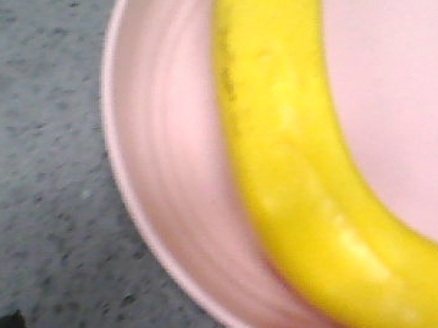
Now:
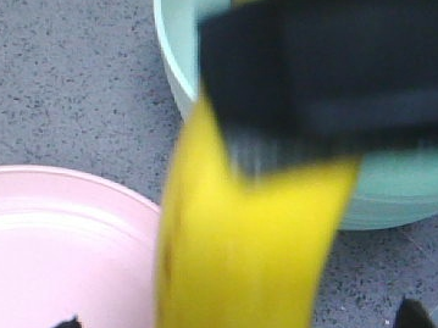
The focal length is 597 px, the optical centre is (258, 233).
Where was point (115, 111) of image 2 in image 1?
out of view
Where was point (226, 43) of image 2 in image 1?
out of view
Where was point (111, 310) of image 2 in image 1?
out of view
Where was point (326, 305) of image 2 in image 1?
out of view
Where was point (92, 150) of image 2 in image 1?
out of view
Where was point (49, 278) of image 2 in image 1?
out of view
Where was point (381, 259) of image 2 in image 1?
out of view
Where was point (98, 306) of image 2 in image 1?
out of view
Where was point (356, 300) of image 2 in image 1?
out of view
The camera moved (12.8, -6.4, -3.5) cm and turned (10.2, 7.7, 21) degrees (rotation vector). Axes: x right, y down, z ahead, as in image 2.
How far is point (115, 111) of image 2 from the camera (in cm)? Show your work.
Match in image 1: out of view, so can't triangulate
Depth: about 35.1 cm
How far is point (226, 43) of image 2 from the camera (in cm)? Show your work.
Match in image 1: out of view, so can't triangulate
Depth: about 10.8 cm
